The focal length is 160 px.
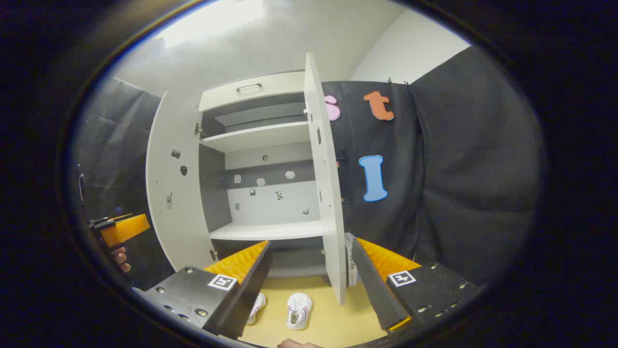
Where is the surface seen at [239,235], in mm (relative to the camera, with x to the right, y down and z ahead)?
(-277, 259, 523)

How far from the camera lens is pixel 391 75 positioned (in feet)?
3.460

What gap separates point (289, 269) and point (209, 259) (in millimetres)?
341

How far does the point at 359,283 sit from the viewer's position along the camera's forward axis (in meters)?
0.506

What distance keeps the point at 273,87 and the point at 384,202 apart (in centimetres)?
95.7

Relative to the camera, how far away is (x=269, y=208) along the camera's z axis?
788 millimetres

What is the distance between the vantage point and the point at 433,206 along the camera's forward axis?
775mm

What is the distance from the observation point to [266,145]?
0.777m

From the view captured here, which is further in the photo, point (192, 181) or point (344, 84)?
point (344, 84)

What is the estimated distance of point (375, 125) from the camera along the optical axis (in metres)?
0.910

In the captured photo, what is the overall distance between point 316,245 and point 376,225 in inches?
17.42

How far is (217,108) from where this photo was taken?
0.543 meters

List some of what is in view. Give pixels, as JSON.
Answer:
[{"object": "part-hidden shoe", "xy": [257, 305]}]

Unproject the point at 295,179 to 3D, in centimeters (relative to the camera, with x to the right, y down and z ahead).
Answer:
(-7.4, 1.1, 79.6)

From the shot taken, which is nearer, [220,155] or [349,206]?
[220,155]

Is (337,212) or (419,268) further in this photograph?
(337,212)

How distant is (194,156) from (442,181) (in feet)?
4.358

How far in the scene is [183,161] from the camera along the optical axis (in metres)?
0.414
